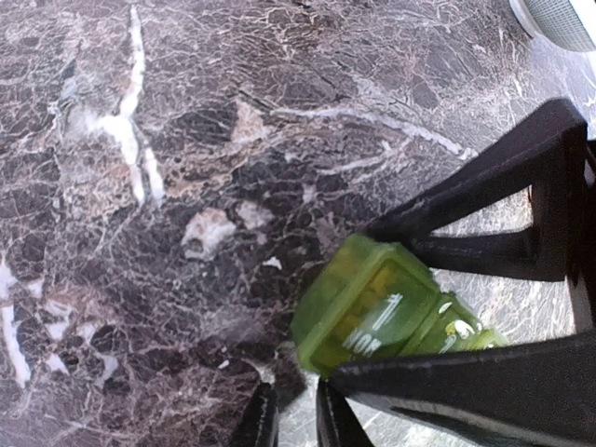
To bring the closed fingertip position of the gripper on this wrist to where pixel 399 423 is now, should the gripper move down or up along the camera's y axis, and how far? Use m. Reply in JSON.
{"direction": "down", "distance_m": 0.032}

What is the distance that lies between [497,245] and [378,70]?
3.32 inches

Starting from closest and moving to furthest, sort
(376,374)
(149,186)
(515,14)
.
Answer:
(376,374) < (149,186) < (515,14)

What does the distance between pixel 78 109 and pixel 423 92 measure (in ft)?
0.450

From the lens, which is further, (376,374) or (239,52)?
(239,52)

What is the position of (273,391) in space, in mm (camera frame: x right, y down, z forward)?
(-5, 49, 85)

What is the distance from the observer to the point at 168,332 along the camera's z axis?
85mm

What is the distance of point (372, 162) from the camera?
0.115 m

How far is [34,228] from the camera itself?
72 millimetres

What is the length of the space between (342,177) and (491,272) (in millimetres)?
65

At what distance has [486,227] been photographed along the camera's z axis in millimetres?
141

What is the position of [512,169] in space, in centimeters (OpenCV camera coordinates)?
(6.2, -1.5, 7.3)

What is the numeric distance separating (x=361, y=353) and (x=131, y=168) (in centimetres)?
8.2

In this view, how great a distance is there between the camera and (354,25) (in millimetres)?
117

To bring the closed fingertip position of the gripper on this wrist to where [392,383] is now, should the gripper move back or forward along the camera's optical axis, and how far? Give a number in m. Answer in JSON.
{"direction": "back", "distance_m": 0.033}

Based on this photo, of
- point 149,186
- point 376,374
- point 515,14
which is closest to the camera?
point 376,374

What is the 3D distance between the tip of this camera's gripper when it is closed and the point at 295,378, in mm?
7

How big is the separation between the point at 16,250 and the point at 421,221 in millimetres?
124

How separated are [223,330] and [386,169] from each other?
3.21 inches

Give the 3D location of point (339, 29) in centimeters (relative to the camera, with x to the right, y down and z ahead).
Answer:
(2.0, -8.0, 11.4)

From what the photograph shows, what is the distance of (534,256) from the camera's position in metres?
0.092

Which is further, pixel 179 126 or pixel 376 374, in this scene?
pixel 179 126

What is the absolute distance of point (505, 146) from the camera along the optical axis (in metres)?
0.077

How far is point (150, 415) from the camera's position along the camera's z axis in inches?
3.17

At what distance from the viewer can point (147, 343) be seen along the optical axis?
83 millimetres

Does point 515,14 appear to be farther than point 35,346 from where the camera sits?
Yes

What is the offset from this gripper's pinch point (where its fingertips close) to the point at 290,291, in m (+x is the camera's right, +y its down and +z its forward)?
(-0.002, -0.033, 0.008)
